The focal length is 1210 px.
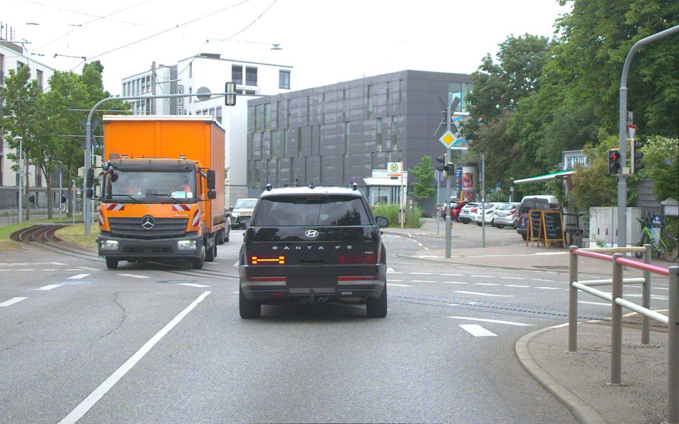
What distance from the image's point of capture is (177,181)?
29.1 meters

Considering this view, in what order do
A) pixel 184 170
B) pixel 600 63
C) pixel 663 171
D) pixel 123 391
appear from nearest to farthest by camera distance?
pixel 123 391, pixel 184 170, pixel 663 171, pixel 600 63

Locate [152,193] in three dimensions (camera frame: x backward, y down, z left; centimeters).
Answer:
(-2848, -34, 435)

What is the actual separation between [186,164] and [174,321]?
1246cm

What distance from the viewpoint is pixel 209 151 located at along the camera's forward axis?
2927cm

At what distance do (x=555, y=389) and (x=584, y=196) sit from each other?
33853 mm

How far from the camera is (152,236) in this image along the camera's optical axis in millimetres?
27471

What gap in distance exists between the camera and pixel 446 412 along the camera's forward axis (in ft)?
27.3

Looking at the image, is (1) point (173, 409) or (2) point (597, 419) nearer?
(2) point (597, 419)

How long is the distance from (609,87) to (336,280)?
112 feet

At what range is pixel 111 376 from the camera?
10.5 meters

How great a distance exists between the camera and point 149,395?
30.9ft

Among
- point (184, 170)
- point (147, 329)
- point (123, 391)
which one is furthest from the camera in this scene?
point (184, 170)

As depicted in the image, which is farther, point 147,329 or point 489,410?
point 147,329

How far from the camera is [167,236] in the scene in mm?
27372

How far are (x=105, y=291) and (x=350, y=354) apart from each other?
10.1 m

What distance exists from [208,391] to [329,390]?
0.98 meters

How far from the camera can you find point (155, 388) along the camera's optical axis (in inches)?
383

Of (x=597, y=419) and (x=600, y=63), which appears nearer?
(x=597, y=419)

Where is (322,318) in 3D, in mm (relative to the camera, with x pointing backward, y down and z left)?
(-15963, 1448, 196)

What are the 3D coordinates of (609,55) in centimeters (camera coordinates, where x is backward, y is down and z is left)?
(-4249, -532, -955)

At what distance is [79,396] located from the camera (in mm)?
9449

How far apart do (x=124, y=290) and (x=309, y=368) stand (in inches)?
439
